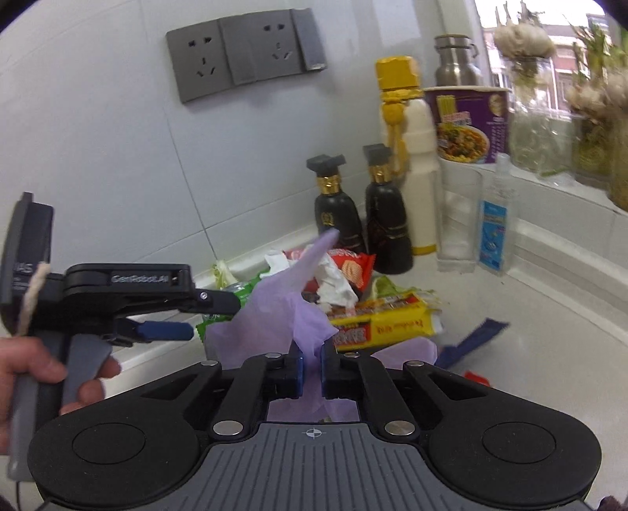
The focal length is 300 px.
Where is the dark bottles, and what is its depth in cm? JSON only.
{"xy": [340, 214], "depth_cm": 31.0}
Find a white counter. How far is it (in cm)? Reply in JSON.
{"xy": [550, 354], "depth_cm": 19.8}
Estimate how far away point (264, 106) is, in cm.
28.5
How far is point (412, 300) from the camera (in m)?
0.236
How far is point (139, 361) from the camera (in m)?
0.307
